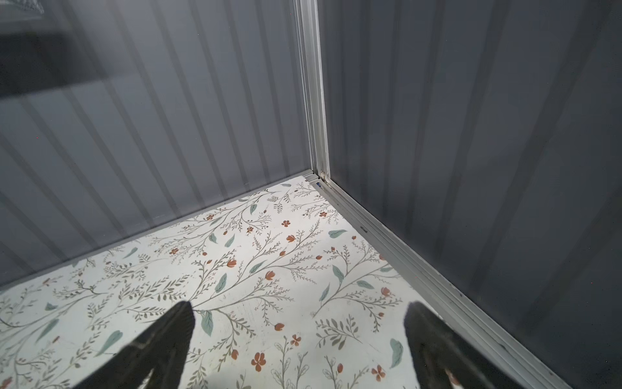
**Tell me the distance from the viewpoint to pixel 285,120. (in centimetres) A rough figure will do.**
Roughly 52 centimetres

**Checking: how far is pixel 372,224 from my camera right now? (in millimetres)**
Roughly 447 millimetres

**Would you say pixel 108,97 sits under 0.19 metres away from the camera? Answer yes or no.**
No

